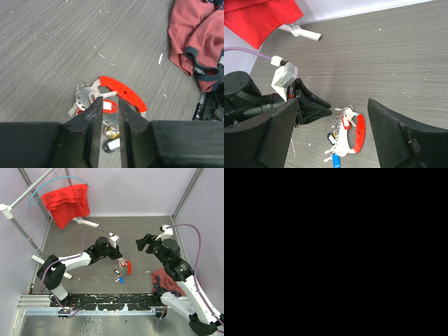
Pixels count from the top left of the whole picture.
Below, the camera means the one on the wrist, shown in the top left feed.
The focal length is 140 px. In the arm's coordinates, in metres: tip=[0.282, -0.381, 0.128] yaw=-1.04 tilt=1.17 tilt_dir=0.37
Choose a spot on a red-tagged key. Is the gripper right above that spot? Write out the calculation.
Red-tagged key: pixel (108, 106)
Spot straight below the gripper: (89, 108)
Error right in the image ≈ 0.032 m
Error up in the image ≈ 0.003 m
Image right, in the arm's axes = (cos(yaw), sin(yaw)) = (cos(-1.04), sin(-1.04)) = (0.506, -0.862)
Image up, in the arm's axes = (-sin(yaw), cos(yaw)) = (0.862, 0.506)
Move = error right × image right + error up × image up = 0.032 × (0.506, -0.862) + 0.003 × (0.862, 0.506) = (0.019, -0.026) m
Target = tip + move = (0.282, -0.381) + (0.019, -0.026) = (0.301, -0.407) m
Length of the move = √(0.019² + (-0.026)²) = 0.032 m
Lined up (within 0.02 m)? 0.032 ≥ 0.02, so no
